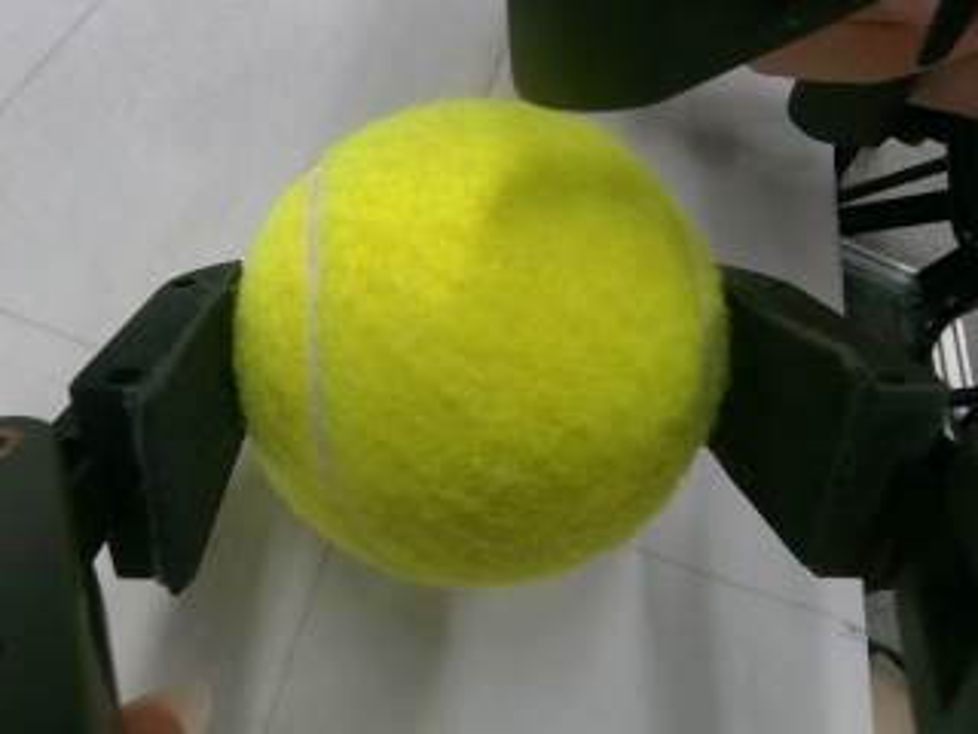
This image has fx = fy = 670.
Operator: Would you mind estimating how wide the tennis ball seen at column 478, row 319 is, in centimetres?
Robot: Maybe 5.8 centimetres.
